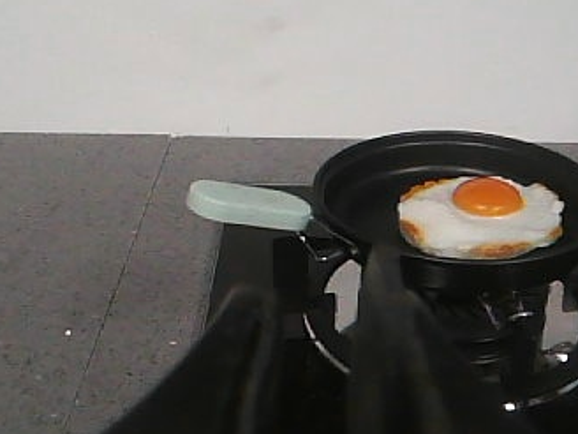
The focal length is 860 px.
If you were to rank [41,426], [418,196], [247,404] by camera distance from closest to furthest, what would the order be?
[247,404] < [41,426] < [418,196]

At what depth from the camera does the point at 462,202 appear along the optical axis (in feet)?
1.634

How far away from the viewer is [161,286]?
0.567m

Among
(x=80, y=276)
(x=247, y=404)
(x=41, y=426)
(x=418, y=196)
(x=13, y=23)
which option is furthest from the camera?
(x=13, y=23)

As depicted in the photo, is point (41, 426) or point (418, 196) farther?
point (418, 196)

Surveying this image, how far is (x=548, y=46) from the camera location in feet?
2.376

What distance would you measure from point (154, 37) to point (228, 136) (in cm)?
10.9

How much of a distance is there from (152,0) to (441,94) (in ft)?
0.855

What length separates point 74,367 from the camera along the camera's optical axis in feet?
1.634

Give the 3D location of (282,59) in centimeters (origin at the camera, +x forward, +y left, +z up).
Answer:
(73.7, 0.5, 13.6)

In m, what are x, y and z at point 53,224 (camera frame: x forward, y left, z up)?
(0.637, 0.169, -0.005)

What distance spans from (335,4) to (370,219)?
0.880 ft

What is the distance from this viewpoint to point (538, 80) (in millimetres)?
741

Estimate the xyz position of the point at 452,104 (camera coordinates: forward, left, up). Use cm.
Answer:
(75.5, -14.5, 9.9)

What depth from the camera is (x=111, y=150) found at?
74.9 cm

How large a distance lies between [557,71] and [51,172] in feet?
1.429

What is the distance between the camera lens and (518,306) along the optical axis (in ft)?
1.437

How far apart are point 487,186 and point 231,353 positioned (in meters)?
0.424

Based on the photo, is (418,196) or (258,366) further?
(418,196)

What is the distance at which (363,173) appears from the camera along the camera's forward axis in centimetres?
54.0

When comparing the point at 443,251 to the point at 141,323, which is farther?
the point at 141,323

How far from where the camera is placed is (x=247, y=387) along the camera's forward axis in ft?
0.333

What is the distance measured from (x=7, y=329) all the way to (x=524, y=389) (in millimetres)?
299
